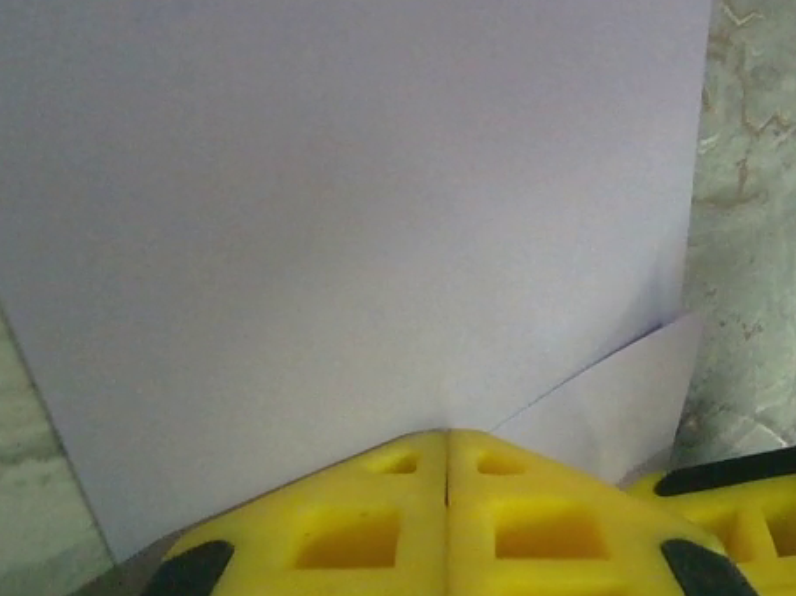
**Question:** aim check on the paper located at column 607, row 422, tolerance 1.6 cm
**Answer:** Nope.

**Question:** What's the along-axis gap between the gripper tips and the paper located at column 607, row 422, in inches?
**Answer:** 1.1

